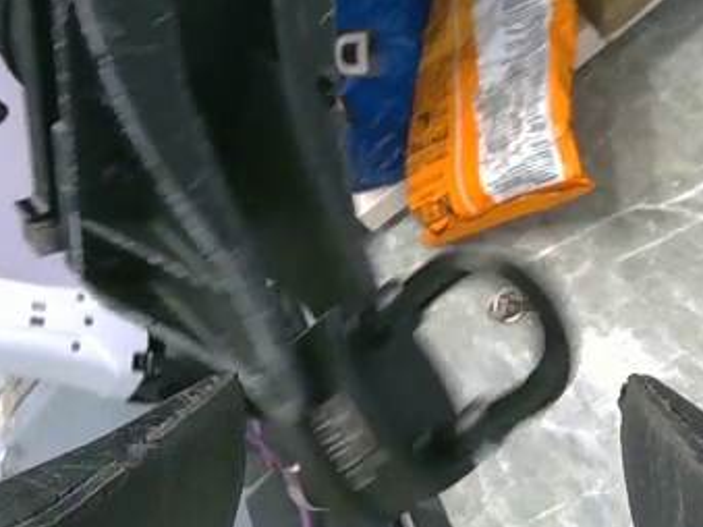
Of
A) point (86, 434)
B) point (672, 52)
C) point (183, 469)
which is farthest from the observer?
point (86, 434)

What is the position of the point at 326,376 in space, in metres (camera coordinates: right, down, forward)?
(-0.006, 0.028, 0.203)

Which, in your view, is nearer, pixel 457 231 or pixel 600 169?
pixel 600 169

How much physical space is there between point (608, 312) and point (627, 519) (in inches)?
4.87

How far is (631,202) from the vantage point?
1.631ft

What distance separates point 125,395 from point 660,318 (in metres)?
0.347

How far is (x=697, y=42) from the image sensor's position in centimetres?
49.9

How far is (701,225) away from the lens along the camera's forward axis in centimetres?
45.7

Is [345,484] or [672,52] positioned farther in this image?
[672,52]

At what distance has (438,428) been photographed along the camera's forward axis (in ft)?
0.647

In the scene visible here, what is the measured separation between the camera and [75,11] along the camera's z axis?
0.196 metres

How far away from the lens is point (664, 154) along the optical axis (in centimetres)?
49.1

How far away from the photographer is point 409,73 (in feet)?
2.022

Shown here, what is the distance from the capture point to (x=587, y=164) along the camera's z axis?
20.92 inches

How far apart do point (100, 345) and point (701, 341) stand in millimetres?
368

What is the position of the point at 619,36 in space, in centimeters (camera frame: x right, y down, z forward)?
(18.3, -15.6, 54.6)

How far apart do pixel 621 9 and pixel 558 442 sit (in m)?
0.273

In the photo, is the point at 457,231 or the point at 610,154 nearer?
the point at 610,154

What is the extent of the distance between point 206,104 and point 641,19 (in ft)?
1.313

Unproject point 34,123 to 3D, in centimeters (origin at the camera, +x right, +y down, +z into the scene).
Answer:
(-8.4, -3.7, 23.1)

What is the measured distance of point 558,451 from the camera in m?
0.480

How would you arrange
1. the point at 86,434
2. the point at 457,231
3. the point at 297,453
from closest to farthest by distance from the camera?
the point at 297,453
the point at 457,231
the point at 86,434

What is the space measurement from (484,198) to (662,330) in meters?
0.143
